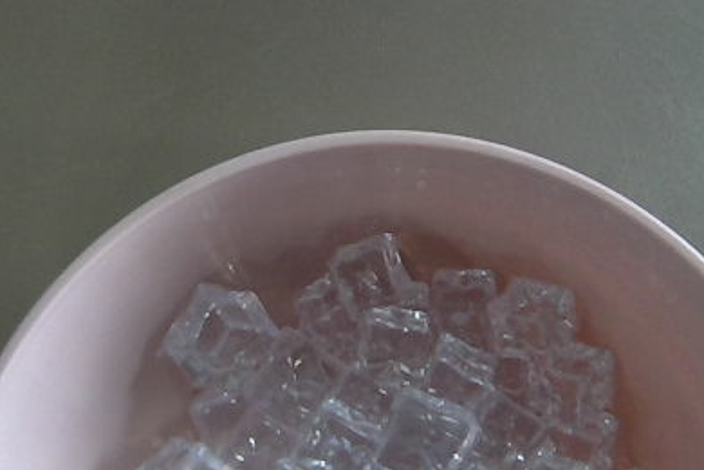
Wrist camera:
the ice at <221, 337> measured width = 3 centimeters
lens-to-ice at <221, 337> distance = 25 centimeters
